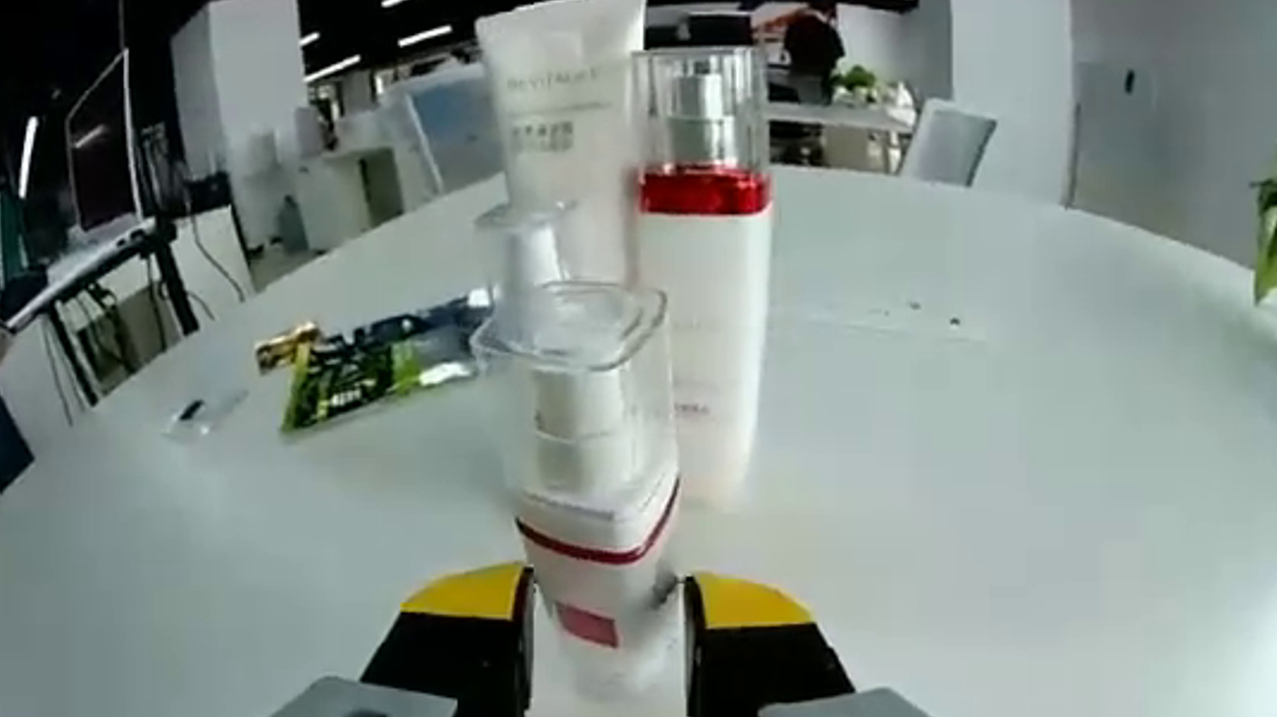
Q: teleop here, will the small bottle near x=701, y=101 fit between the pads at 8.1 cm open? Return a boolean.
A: true
